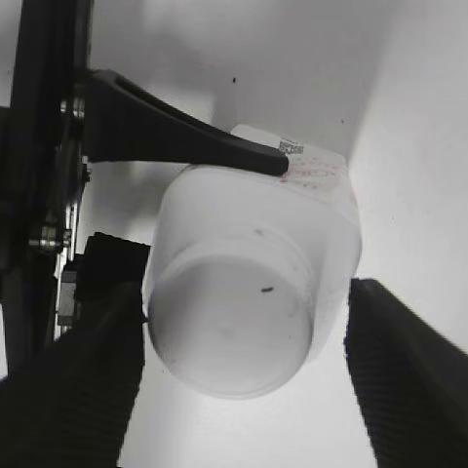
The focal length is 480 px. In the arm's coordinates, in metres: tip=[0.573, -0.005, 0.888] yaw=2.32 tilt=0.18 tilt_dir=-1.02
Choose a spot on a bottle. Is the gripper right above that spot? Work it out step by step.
Bottle: pixel (253, 260)
Where the gripper would land: (246, 316)
Offset right in the picture ≈ 0.004 m
Offset up in the picture ≈ 0.020 m
Picture right, in the arm's axes = (cos(yaw), sin(yaw)) = (cos(2.32), sin(2.32)) = (-0.681, 0.732)
Picture up, in the arm's axes = (-sin(yaw), cos(yaw)) = (-0.732, -0.681)
Move = offset right × picture right + offset up × picture up = 0.004 × (-0.681, 0.732) + 0.020 × (-0.732, -0.681) = (-0.017, -0.011) m
New position = tip + move = (0.573, -0.005) + (-0.017, -0.011) = (0.556, -0.016) m
Distance to move = √((-0.017)² + (-0.011)²) = 0.02025 m
Lined up (within 0.02 m)? 0.02025 ≥ 0.02, so no
